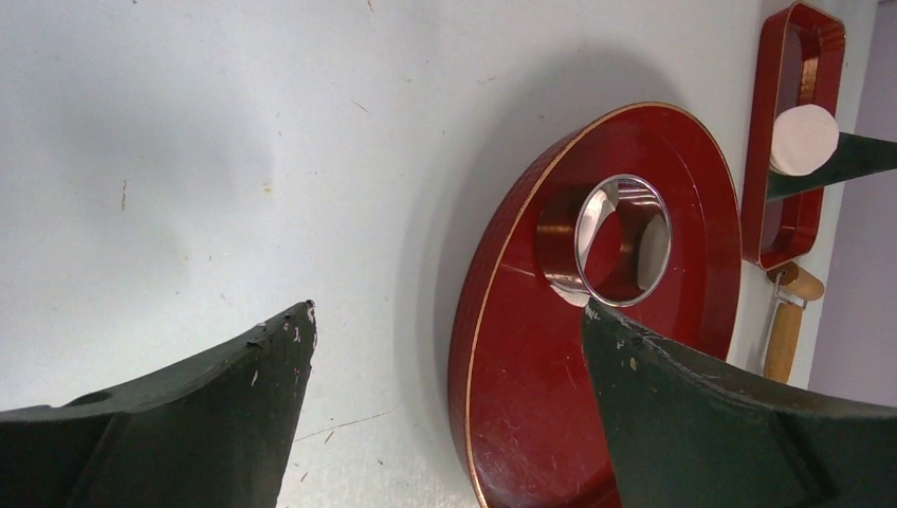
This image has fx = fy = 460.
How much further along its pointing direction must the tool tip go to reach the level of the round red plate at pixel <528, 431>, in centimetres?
1.6

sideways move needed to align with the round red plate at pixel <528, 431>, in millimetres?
49 to the right

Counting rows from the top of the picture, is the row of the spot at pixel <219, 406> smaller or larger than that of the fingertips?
larger

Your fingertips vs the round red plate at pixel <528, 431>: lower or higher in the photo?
higher

